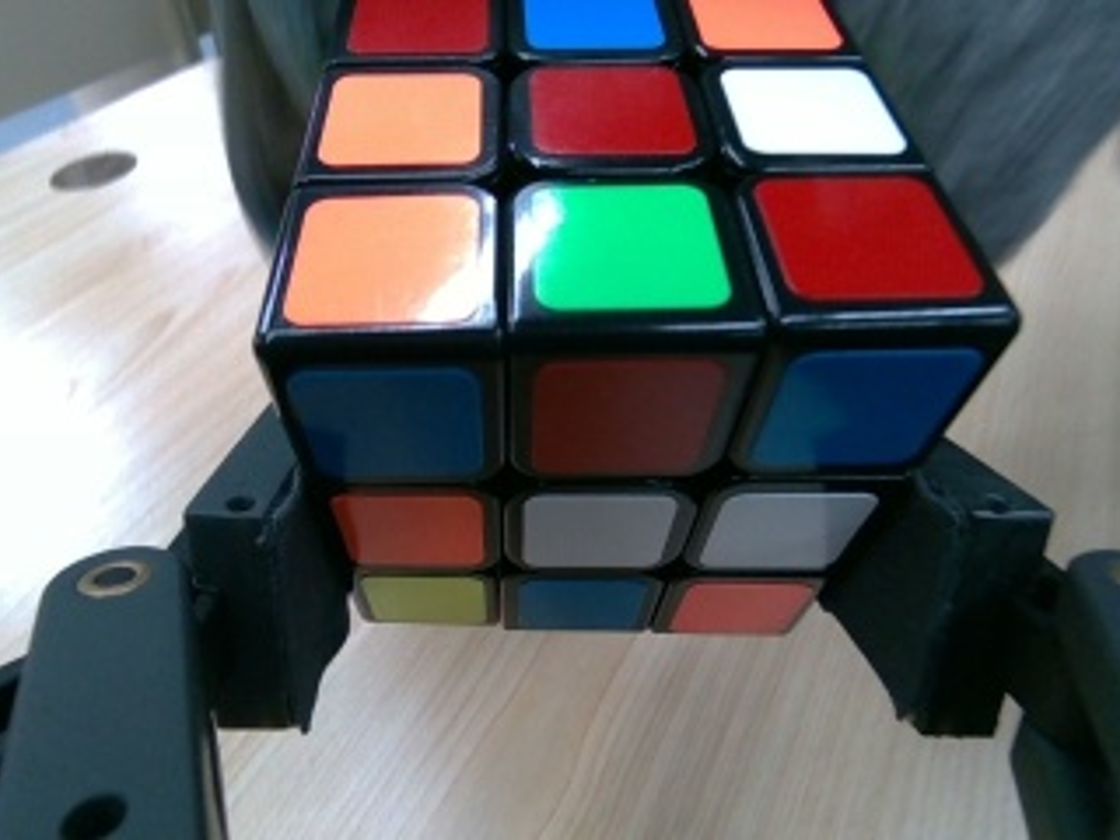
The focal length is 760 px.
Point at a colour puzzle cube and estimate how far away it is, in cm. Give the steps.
Position in the image: (638, 320)
Endpoints: (264, 316), (1016, 316)
Span in pixels = 1016 - 264 = 752 px
Real span ≈ 6.3 cm
Distance from the camera = focal length × real span / span in pixels = 760 × 6.3 / 752 = 6.4 cm
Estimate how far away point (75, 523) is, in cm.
23.9
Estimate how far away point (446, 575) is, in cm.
9.3
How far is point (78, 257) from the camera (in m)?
0.36
